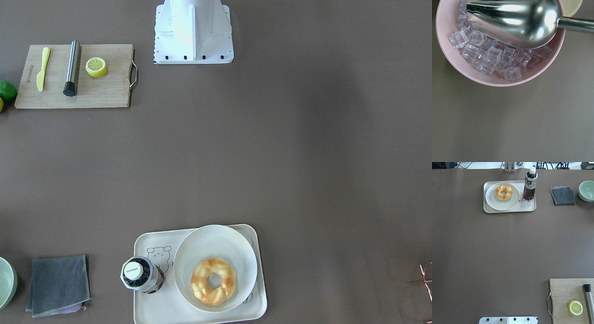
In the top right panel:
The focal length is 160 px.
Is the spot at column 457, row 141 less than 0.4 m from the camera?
yes
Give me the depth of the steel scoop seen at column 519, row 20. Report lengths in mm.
215 mm
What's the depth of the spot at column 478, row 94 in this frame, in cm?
32.5 cm
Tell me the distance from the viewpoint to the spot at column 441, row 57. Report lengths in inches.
13.0 in
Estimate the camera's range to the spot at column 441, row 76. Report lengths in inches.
12.9 in
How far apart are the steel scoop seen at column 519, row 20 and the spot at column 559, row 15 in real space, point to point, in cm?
5.8 cm
